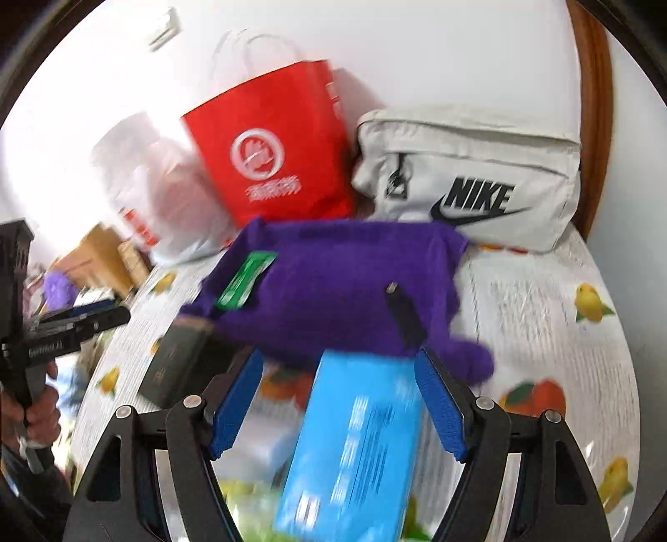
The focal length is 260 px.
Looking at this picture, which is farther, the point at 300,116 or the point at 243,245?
the point at 243,245

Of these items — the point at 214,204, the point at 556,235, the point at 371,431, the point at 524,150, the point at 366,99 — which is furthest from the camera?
the point at 214,204

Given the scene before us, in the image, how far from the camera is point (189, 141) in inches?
17.20

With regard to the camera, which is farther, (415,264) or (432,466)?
(415,264)

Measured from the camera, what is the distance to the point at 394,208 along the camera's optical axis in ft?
1.12

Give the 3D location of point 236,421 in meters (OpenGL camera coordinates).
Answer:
(-0.036, -0.049, -0.076)

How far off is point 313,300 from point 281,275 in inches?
3.05

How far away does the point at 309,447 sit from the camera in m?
0.16

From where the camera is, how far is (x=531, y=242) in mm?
283

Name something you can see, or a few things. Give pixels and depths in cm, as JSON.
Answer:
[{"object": "pale grey Nike pouch", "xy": [471, 184], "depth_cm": 27.1}, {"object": "light blue box", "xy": [354, 450], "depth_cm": 14.9}]

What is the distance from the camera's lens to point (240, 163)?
1.171ft

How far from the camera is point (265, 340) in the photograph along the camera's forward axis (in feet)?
0.85

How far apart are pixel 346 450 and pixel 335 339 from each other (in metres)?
0.14

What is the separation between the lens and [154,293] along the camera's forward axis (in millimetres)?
444

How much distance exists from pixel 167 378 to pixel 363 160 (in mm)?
395

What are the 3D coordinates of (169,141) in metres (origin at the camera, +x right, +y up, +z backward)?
(-0.396, 0.332, -0.432)

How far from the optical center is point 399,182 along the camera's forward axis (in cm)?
31.7

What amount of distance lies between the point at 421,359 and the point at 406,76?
0.43 metres
